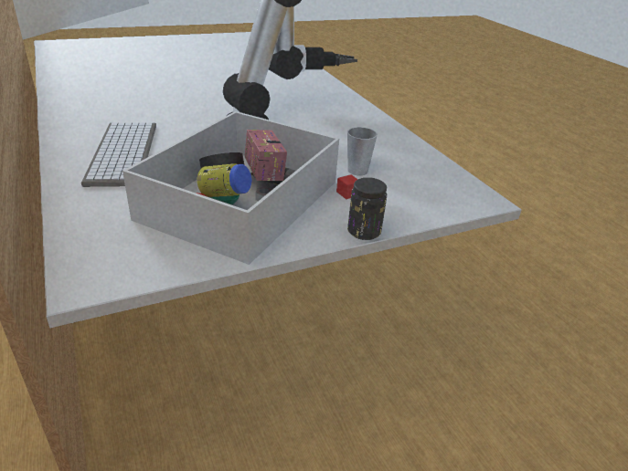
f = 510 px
**Which is nearer to us in this shot, the jar seen at x=224, y=180 or the keyboard seen at x=119, y=153?**
The jar

**Which is nearer to us in this shot, the box seen at x=265, y=155 or the surface at x=423, y=413?**
The box seen at x=265, y=155

**Which is nearer to us in this shot, the cube seen at x=345, y=185 or the surface at x=362, y=194?**
The surface at x=362, y=194

**Which is nearer to us in this shot, the surface at x=528, y=382 or the surface at x=239, y=44?**
The surface at x=528, y=382

**Which is nearer to us in this shot, the surface at x=228, y=109 or the surface at x=110, y=155?**
The surface at x=110, y=155

**Depth of the surface at x=163, y=329 from the viewer (metres)?**
About 1.74 m

**Give the 3D distance separating the jar seen at x=224, y=180 and the cube seen at x=345, y=185. (in metres)**
About 0.30 m

